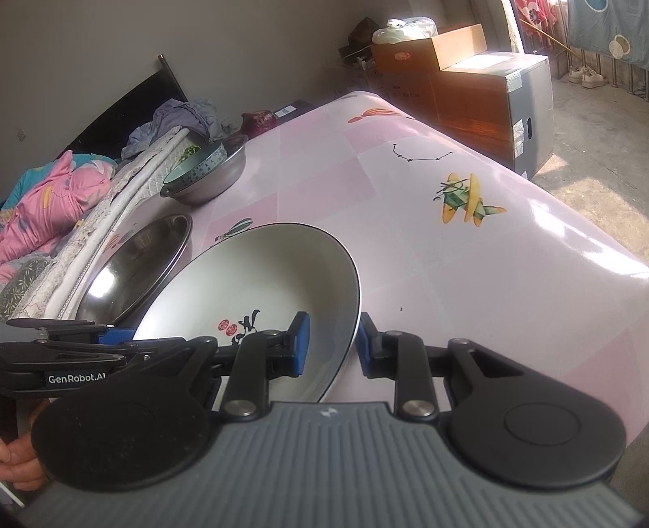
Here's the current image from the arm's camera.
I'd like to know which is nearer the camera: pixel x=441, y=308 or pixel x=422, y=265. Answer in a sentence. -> The closer one is pixel x=441, y=308.
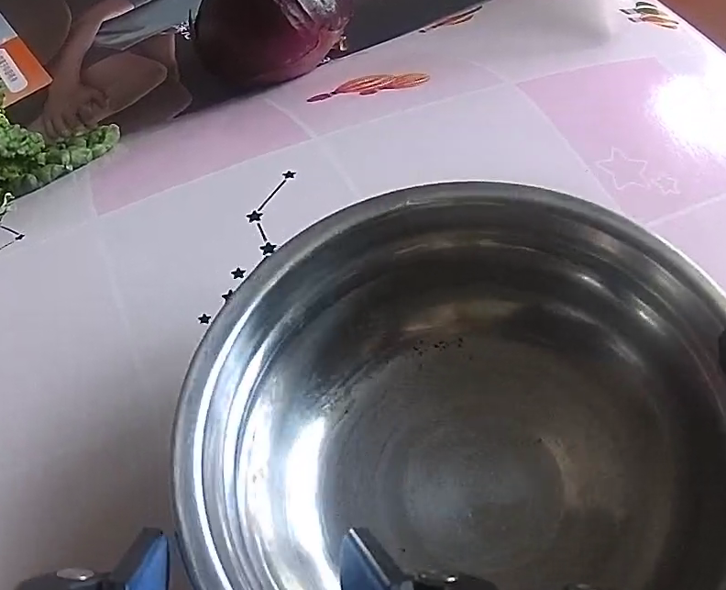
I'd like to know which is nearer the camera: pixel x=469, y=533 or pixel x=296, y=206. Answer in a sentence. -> The closer one is pixel x=469, y=533.
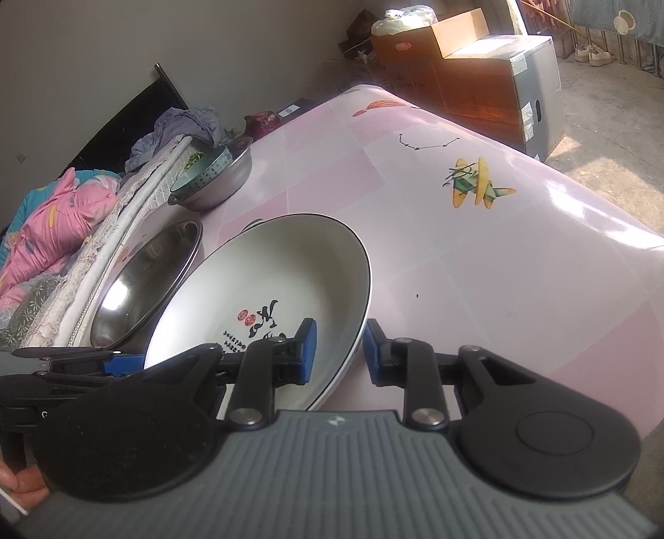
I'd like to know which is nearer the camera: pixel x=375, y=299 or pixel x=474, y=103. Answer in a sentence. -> The closer one is pixel x=375, y=299.
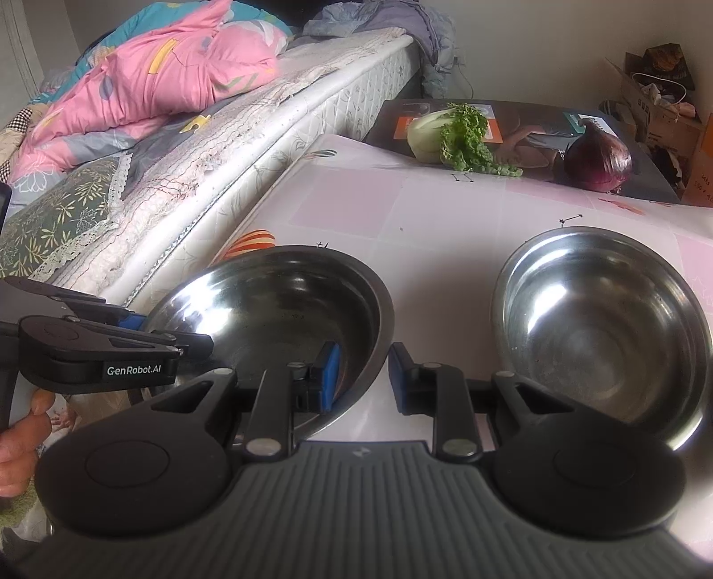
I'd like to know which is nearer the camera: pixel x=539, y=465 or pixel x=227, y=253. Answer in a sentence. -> The closer one is pixel x=539, y=465.
